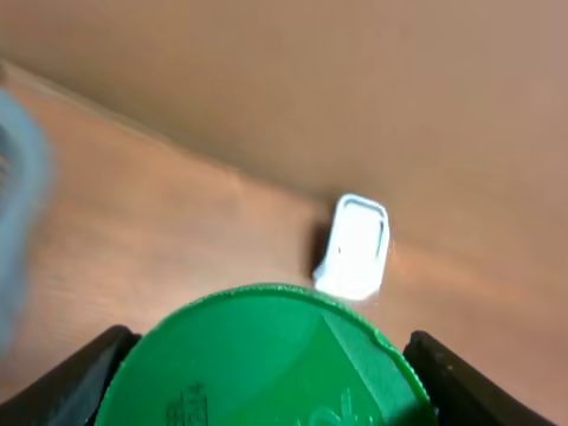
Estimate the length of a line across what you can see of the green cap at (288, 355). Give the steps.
Actual size ≈ 5.3 cm
Edges: (128, 355), (401, 355)
Size in pixels = 401 - 128 = 273 px
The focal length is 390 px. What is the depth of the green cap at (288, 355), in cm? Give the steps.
Distance = focal length × actual size / size in pixels = 390 × 5.3 / 273 = 7.6 cm
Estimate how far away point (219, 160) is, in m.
0.632
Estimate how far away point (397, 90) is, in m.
0.467
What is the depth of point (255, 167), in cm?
64.7
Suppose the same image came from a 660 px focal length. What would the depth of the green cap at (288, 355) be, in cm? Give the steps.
Distance = focal length × actual size / size in pixels = 660 × 5.3 / 273 = 12.8 cm
